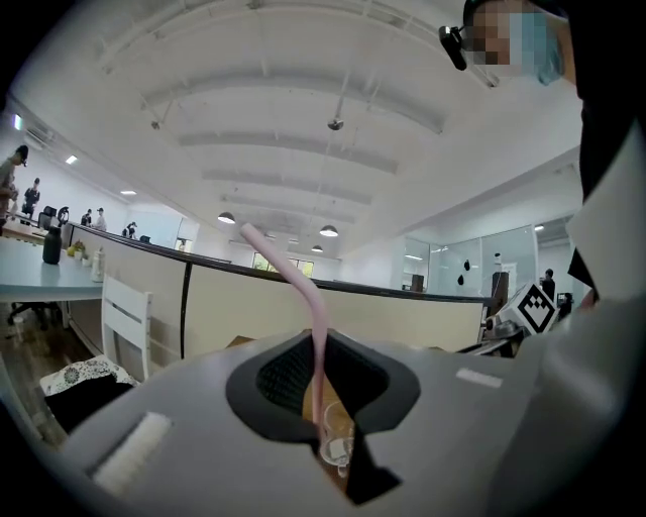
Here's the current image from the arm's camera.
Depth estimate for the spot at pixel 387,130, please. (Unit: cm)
231.4 cm
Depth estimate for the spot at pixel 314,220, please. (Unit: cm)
590.4 cm
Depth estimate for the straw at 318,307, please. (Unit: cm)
9.3 cm
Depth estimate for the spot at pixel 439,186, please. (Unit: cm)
219.8 cm
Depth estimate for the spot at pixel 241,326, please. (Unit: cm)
56.7 cm
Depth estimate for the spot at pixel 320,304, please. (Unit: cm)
9.3 cm
